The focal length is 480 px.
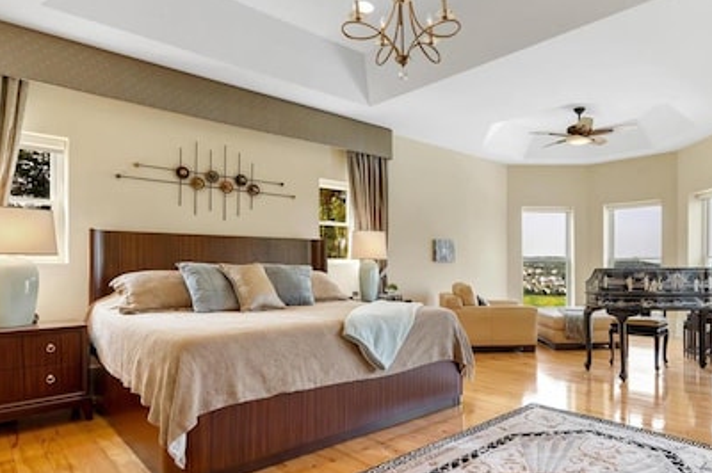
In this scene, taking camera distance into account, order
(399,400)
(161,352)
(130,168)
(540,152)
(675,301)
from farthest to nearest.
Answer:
(540,152), (130,168), (675,301), (399,400), (161,352)

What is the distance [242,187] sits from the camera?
16.5 ft

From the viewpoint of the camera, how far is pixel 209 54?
13.8ft

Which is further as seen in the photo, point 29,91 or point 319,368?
point 29,91

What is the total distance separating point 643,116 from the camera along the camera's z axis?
238 inches

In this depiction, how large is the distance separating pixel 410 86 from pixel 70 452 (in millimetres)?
3806

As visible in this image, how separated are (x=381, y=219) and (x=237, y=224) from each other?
1747 millimetres

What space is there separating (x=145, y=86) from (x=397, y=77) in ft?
7.15

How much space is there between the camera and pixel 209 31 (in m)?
4.17

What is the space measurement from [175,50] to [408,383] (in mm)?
3149

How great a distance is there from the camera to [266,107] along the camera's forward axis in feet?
16.6

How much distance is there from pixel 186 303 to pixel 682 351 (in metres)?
5.35

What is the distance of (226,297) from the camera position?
3808 mm

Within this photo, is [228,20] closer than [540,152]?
Yes

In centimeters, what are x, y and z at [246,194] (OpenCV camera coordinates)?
(-102, -40, 505)

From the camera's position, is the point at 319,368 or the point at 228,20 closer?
the point at 319,368

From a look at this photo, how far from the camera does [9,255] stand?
11.6ft

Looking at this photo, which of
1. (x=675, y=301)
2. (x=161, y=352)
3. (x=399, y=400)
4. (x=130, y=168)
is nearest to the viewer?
(x=161, y=352)

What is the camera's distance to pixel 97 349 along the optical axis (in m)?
3.65

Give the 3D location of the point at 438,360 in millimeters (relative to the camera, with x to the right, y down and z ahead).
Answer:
(617, 901, 3417)

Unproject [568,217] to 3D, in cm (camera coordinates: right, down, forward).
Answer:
(360, -32, 765)

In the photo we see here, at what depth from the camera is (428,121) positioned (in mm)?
5714

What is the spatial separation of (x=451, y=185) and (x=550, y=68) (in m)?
3.08
